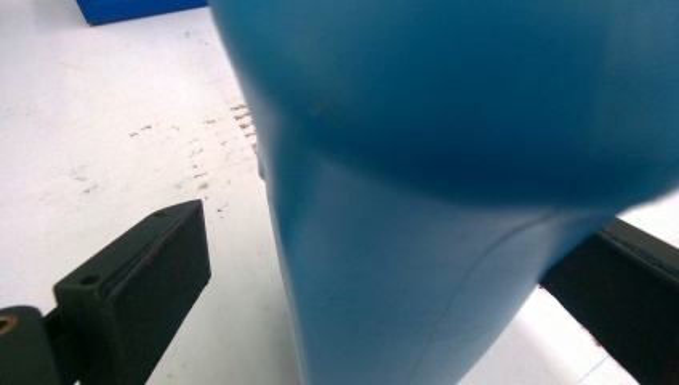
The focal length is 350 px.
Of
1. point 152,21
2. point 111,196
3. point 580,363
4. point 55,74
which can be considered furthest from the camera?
point 152,21

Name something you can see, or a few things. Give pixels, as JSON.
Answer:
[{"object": "bottle", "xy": [417, 199]}]

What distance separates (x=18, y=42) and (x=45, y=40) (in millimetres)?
22

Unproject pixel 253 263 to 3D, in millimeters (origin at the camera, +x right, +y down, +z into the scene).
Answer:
(-45, 38, 185)

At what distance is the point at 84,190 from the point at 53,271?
56mm

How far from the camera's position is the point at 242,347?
0.158 m

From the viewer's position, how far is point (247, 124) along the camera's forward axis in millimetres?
258

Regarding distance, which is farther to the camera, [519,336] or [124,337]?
[519,336]

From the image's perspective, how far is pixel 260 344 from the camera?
0.159 metres

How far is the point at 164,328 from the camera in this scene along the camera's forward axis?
7.4 cm

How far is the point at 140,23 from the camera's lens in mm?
353

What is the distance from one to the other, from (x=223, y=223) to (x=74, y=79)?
0.208m

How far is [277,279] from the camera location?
7.07 inches

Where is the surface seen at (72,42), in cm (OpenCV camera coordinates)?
(-24.9, -14.0, 32.3)

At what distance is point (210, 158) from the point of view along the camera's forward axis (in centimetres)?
23.4

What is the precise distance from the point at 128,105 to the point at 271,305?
0.202 metres

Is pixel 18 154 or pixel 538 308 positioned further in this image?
pixel 18 154

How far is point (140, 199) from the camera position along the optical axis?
209 millimetres
